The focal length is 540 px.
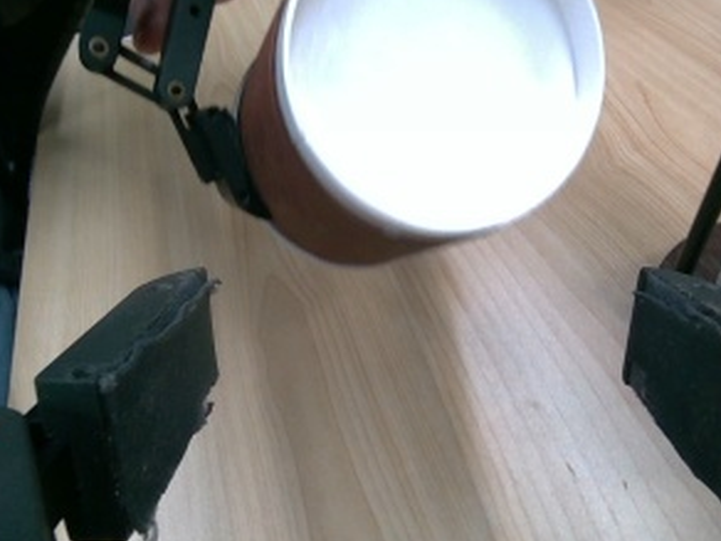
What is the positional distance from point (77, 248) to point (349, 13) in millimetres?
231

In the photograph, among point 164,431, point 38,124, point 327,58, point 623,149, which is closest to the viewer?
point 164,431

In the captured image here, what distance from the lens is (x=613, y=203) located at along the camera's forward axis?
24.7 cm

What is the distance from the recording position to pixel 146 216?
0.982ft

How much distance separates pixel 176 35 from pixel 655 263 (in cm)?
20.3

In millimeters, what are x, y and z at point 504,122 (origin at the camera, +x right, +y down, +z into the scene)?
(36, -37, 132)

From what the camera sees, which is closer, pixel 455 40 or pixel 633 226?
pixel 455 40

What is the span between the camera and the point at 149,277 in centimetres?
27.1

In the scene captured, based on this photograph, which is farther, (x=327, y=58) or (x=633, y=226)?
(x=633, y=226)

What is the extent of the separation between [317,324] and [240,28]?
10.87 inches

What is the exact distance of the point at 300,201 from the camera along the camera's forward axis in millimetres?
147

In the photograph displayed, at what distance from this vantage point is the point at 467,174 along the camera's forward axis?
131 mm

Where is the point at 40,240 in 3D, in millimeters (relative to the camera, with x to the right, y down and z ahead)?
(-178, -16, 302)

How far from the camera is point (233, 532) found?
0.190 metres

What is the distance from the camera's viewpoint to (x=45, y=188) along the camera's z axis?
1.084 feet

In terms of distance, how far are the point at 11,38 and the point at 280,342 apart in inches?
10.48

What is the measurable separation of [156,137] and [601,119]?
0.264m

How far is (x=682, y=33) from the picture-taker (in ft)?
1.033

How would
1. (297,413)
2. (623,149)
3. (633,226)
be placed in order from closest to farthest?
(297,413) → (633,226) → (623,149)

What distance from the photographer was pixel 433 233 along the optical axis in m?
0.125

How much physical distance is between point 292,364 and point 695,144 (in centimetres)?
22.3

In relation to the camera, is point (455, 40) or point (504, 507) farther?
point (504, 507)

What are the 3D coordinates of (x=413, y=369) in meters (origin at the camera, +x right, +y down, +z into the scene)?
(0.022, 0.040, 0.216)
